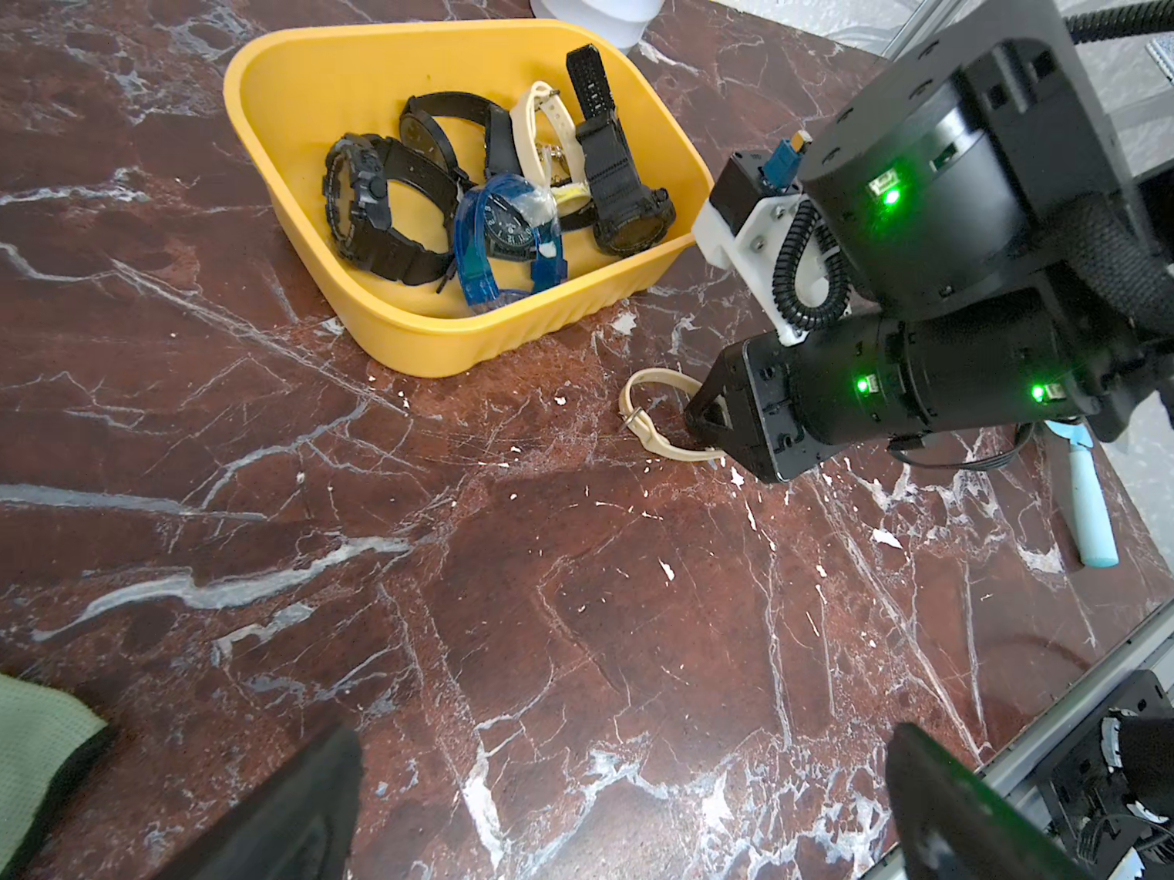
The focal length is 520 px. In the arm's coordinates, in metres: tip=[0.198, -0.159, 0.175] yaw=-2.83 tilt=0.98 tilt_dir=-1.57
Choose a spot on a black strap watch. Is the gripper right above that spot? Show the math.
Black strap watch: at (366, 162)
Going straight down, the gripper lands at: (469, 735)
Gap right in the image ~ -0.089 m
Gap up in the image ~ 0.232 m
Image right, in the arm's axes = (cos(yaw), sin(yaw)) = (cos(-2.83), sin(-2.83)) = (-0.952, -0.307)
Image up, in the arm's axes = (-sin(yaw), cos(yaw)) = (0.307, -0.952)
Move = gap right * image right + gap up * image up = -0.089 * (-0.952, -0.307) + 0.232 * (0.307, -0.952) = (0.156, -0.194) m
Target = tip + move = (0.198, -0.159) + (0.156, -0.194) = (0.354, -0.353) m
Length of the move = sqrt(0.156**2 + (-0.194)**2) = 0.249 m
Lined up (within 0.02 m)? 0.249 >= 0.02, so no
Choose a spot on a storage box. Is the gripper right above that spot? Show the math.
Storage box: at (315, 85)
Going straight down, the gripper lands at: (469, 735)
Gap right in the image ~ -0.120 m
Gap up in the image ~ 0.275 m
Image right, in the arm's axes = (cos(yaw), sin(yaw)) = (cos(-2.83), sin(-2.83)) = (-0.952, -0.307)
Image up, in the arm's axes = (-sin(yaw), cos(yaw)) = (0.307, -0.952)
Move = gap right * image right + gap up * image up = -0.120 * (-0.952, -0.307) + 0.275 * (0.307, -0.952) = (0.199, -0.225) m
Target = tip + move = (0.198, -0.159) + (0.199, -0.225) = (0.397, -0.384) m
Length of the move = sqrt(0.199**2 + (-0.225)**2) = 0.300 m
Lined up (within 0.02 m)? 0.300 >= 0.02, so no
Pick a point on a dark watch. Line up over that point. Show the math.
Dark watch: at (423, 136)
Going straight down, the gripper lands at: (469, 735)
Gap right in the image ~ -0.070 m
Gap up in the image ~ 0.286 m
Image right, in the arm's axes = (cos(yaw), sin(yaw)) = (cos(-2.83), sin(-2.83)) = (-0.952, -0.307)
Image up, in the arm's axes = (-sin(yaw), cos(yaw)) = (0.307, -0.952)
Move = gap right * image right + gap up * image up = -0.070 * (-0.952, -0.307) + 0.286 * (0.307, -0.952) = (0.154, -0.251) m
Target = tip + move = (0.198, -0.159) + (0.154, -0.251) = (0.352, -0.410) m
Length of the move = sqrt(0.154**2 + (-0.251)**2) = 0.294 m
Already lined up (within 0.02 m)? 0.294 >= 0.02, so no
